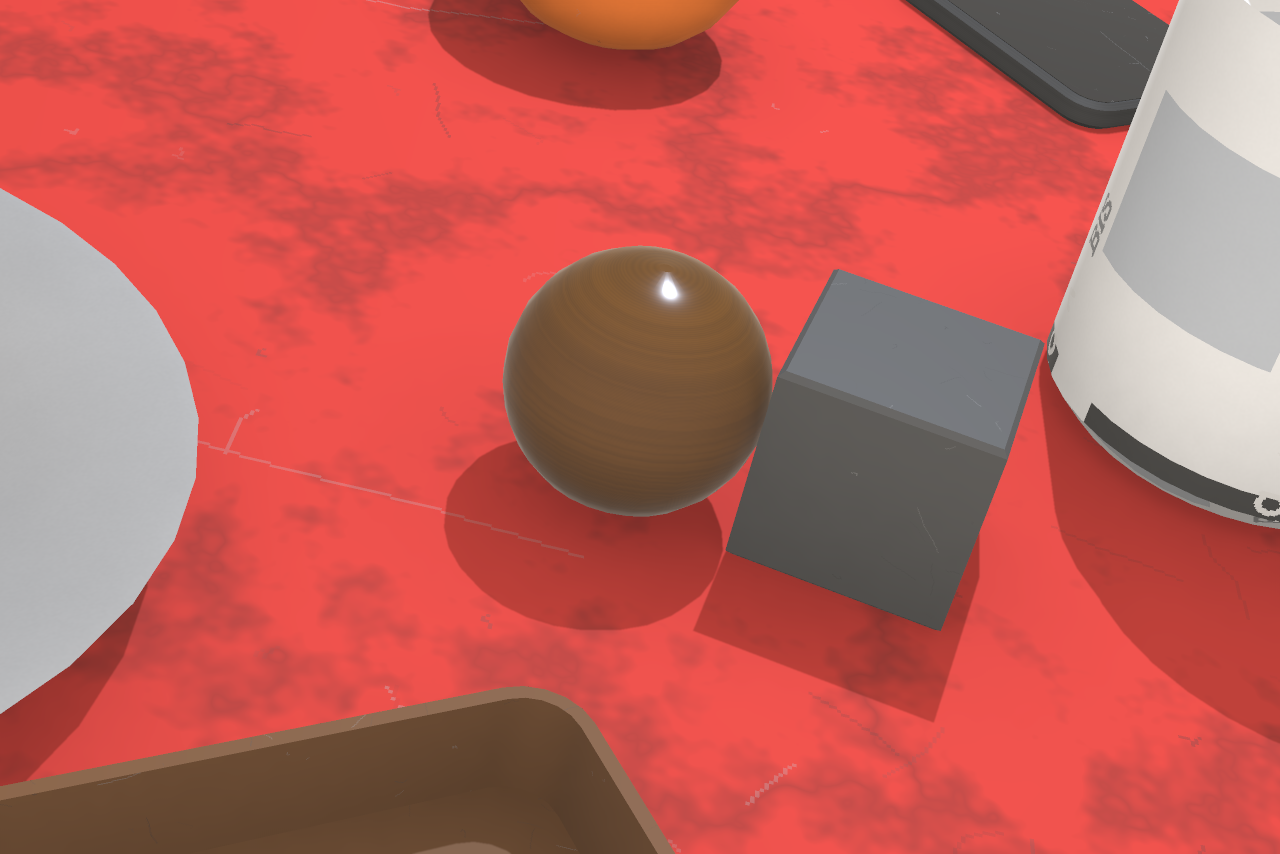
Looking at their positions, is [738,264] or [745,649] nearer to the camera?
[745,649]

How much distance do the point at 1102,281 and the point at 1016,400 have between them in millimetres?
72

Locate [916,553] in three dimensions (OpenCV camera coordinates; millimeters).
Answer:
(50, 23, 374)

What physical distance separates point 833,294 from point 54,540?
149mm

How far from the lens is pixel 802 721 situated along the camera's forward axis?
1.166ft

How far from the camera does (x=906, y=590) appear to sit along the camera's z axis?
37.9 cm

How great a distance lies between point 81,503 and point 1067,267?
262 mm

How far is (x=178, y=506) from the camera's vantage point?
34.0 centimetres

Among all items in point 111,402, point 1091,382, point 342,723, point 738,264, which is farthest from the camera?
point 738,264

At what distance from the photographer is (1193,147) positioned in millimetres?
402

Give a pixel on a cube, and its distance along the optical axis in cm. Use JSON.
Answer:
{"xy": [884, 447], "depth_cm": 36.4}

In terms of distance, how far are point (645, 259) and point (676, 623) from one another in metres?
0.066

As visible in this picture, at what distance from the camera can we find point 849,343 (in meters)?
0.376

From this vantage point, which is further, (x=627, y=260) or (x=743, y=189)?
(x=743, y=189)

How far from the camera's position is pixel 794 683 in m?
0.363

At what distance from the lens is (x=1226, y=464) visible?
1.376ft

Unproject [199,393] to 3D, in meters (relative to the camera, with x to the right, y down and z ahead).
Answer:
(-0.084, -0.006, 0.394)

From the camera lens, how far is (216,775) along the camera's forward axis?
29.3 centimetres
